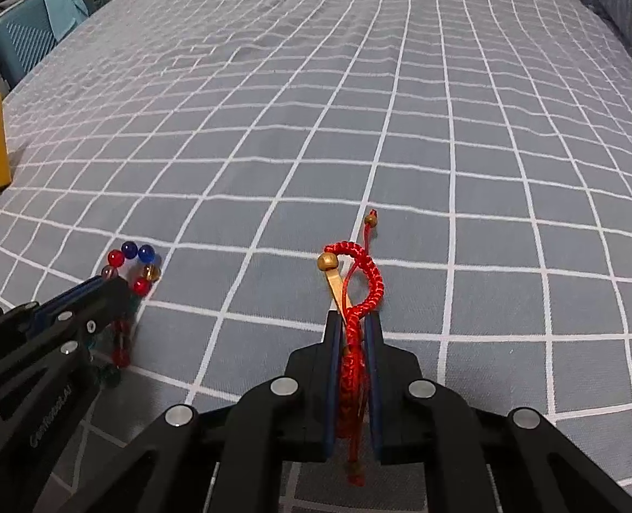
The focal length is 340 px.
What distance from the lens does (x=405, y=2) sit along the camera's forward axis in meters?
0.435

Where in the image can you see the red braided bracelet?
[361,277]

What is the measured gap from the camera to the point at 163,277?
0.169 m

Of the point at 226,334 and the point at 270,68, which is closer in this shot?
the point at 226,334

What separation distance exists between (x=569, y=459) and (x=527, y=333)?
0.091 metres

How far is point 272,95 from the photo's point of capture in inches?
10.89

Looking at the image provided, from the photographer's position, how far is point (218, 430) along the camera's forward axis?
0.074 m

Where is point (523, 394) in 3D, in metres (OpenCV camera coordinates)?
(0.083, 0.058, 0.111)

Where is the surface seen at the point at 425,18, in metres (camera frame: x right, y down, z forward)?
(0.155, -0.358, 0.394)

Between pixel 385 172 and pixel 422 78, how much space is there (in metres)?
0.157

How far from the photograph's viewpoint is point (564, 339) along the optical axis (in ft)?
0.394

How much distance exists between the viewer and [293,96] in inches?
10.70

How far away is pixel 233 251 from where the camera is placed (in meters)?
0.174

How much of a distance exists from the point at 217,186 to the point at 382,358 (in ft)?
0.521

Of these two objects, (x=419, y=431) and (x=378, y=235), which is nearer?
(x=419, y=431)

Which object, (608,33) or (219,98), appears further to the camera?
(608,33)

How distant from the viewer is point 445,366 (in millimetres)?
125

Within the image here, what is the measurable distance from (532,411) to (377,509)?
7.0cm
